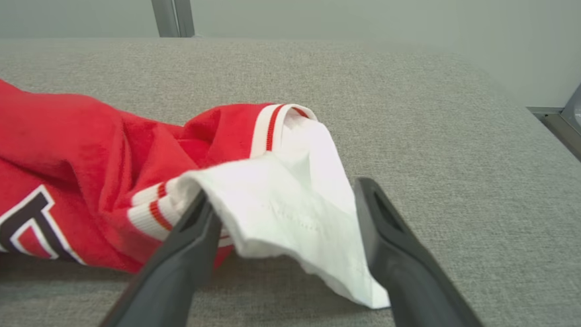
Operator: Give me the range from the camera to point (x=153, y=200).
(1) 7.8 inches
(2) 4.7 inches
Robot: (2) 4.7 inches
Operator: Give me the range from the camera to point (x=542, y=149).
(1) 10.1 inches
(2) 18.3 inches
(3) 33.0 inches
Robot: (1) 10.1 inches
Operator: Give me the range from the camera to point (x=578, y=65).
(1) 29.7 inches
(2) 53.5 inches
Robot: (1) 29.7 inches
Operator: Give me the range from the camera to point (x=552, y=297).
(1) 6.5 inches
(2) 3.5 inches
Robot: (1) 6.5 inches
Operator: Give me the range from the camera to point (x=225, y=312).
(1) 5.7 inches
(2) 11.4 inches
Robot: (1) 5.7 inches
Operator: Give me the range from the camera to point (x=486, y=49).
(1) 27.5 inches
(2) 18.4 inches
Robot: (1) 27.5 inches
